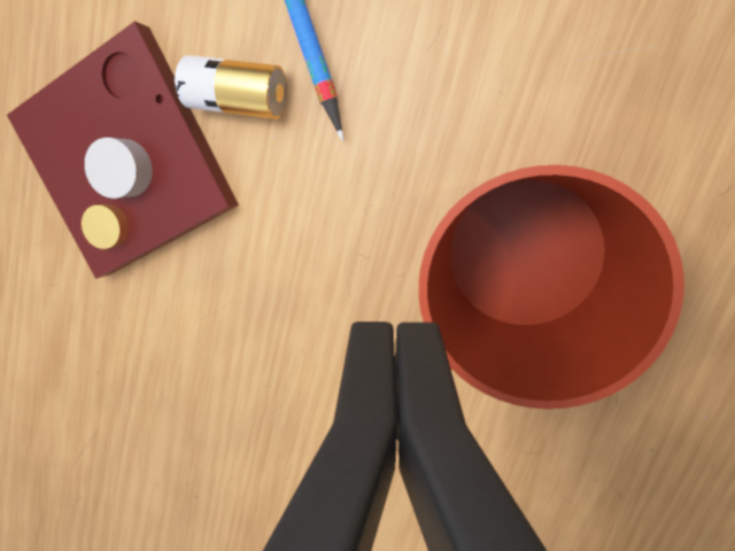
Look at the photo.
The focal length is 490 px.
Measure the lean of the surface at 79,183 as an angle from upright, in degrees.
~90°

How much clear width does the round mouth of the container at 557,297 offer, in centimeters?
~8.1 cm

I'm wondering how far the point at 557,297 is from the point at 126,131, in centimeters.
~24.8 cm

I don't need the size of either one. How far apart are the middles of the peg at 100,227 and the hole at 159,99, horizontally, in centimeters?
~8.0 cm

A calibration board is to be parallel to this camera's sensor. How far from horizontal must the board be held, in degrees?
~18°

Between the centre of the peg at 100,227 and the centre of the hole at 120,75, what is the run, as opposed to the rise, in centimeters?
~8.4 cm

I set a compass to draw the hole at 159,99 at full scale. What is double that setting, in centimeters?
~0.5 cm

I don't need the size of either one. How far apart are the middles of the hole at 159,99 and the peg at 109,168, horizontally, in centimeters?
~4.4 cm

